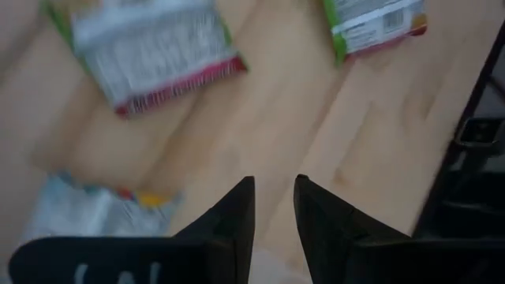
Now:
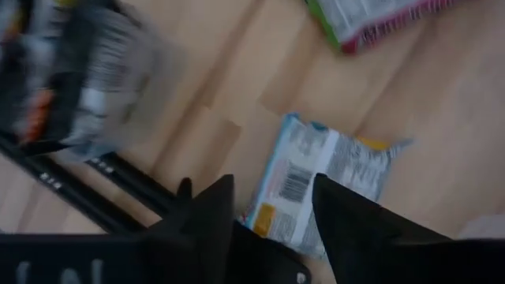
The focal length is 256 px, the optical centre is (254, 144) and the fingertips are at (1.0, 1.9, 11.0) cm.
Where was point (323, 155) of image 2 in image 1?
[93, 219]
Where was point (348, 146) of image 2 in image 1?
[119, 208]
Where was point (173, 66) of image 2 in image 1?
out of view
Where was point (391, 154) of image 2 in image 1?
[165, 210]
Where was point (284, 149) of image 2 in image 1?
[46, 216]
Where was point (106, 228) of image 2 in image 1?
out of view
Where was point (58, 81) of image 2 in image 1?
out of view
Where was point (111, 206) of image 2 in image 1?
out of view
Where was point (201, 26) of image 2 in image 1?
out of view
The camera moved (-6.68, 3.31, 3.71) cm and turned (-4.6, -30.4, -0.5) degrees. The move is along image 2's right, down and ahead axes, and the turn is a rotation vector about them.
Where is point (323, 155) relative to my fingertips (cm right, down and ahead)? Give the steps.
Match in image 1: (93, 219)
Lens distortion: small
Corrected for the turn = (93, 219) rotated by (4.6, 30.4, 0.5) degrees = (247, 187)
Shift in x = 247 - 323 = -76 px
Pixels from centre = 247 - 254 = -7 px
Depth = (focal length * move right - pixels from centre * move ahead) / shift = (256 * (-6.68) - (-7) * 3.71) / (-76) = (-1710.08 - (-25.97)) / (-76) = -1684.11 / (-76) = 22.2 cm
Right of the camera = (x - centre x) * depth / focal length = (323 - 254) * 22.2 / 256 = 6.0 cm
Down from the camera = (y - centre y) * depth / focal length = (155 - 144) * 22.2 / 256 = 1.0 cm
From the fingertips = (right, down, depth) - fingertips = (6.0, 1.0, 22.2) - (1.0, 1.9, 11.0) = (5.0, -0.9, 11.2) cm
Between the fingers? no
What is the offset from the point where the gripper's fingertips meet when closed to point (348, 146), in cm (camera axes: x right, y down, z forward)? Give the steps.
Match in image 1: (119, 208)
Lens distortion: small
Corrected for the turn = (119, 208) rotated by (4.6, 30.4, 0.5) degrees = (266, 180)
Shift in x = 266 - 348 = -82 px
Pixels from centre = 266 - 254 = 12 px
Depth = (focal length * move right - pixels from centre * move ahead) / shift = (256 * (-6.68) - 12 * 3.71) / (-82) = (-1710.08 - 44.52) / (-82) = -1754.6 / (-82) = 21.4 cm
Right of the camera = (x - centre x) * depth / focal length = (348 - 254) * 21.4 / 256 = 7.9 cm
Down from the camera = (y - centre y) * depth / focal length = (146 - 144) * 21.4 / 256 = 0.2 cm
From the fingertips = (right, down, depth) - fingertips = (7.9, 0.2, 21.4) - (1.0, 1.9, 11.0) = (6.9, -1.7, 10.4) cm
Between the fingers? no
